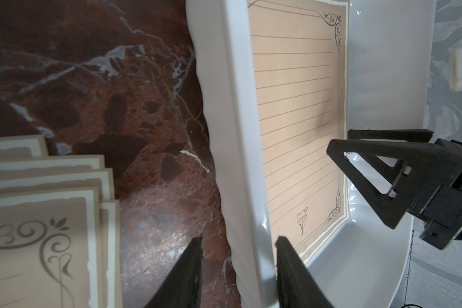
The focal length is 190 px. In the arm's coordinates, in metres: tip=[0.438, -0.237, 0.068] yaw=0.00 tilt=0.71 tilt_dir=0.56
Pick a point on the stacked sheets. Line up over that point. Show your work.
Stacked sheets: at (32, 235)
Going straight down, the gripper lands at: (239, 246)
Gap right in the image ~ -0.082 m
Gap up in the image ~ 0.011 m
Image right, in the arm's axes = (cos(yaw), sin(yaw)) = (cos(0.00), sin(0.00)) = (1.000, 0.000)
Image up, in the arm's axes = (-sin(yaw), cos(yaw)) = (0.000, 1.000)
Move = gap right * image right + gap up * image up = -0.082 * (1.000, 0.000) + 0.011 * (0.000, 1.000) = (-0.082, 0.011) m
New position = tip + move = (0.438, -0.237) + (-0.082, 0.011) = (0.356, -0.226) m
Length of the move = sqrt((-0.082)**2 + 0.011**2) = 0.083 m
Lined up already (within 0.02 m)? 0.083 >= 0.02, so no
